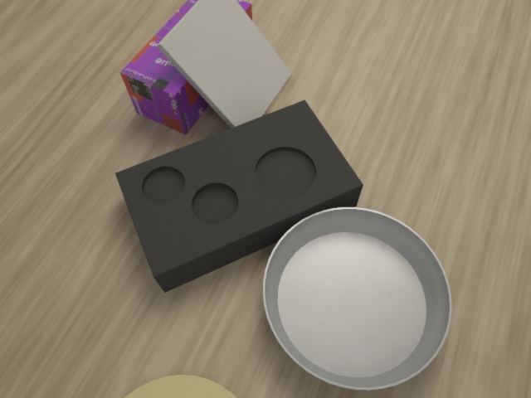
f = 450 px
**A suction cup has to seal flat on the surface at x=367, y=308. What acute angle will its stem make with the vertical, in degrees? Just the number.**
0

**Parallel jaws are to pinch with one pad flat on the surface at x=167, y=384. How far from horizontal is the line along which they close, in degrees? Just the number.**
90

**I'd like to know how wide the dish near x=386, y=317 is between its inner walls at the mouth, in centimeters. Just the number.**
11.2

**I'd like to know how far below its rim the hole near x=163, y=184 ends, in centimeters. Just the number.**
0.5

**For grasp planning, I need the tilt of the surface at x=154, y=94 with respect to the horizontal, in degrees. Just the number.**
90

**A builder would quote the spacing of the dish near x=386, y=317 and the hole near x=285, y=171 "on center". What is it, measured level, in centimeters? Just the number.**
9.2

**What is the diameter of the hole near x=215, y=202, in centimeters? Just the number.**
3.1

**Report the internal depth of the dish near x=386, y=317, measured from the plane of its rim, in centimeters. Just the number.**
2.1

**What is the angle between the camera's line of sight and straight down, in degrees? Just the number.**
29

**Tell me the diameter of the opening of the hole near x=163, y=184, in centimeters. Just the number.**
3.0

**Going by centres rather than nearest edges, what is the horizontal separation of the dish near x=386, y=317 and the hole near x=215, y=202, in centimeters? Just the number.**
10.7

